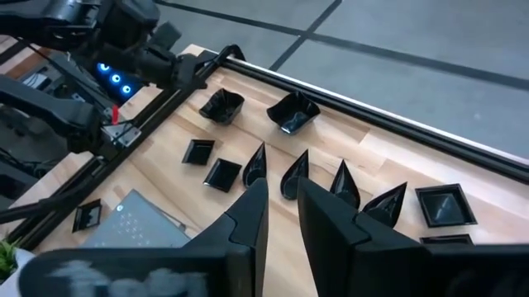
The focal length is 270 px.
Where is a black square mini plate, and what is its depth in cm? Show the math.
Pixel: (447, 211)
Opposite edges: (444, 186), (448, 225)
Size in the image = √((448 - 444)² + (225 - 186)²) = 39 px
Actual size ≈ 5.9 cm
Distance from the camera = focal length · actual size / size in the image = 270 · 5.9 / 39 = 40.8 cm
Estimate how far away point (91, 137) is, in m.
0.563
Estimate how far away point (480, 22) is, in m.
1.688
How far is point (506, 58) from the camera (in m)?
1.489
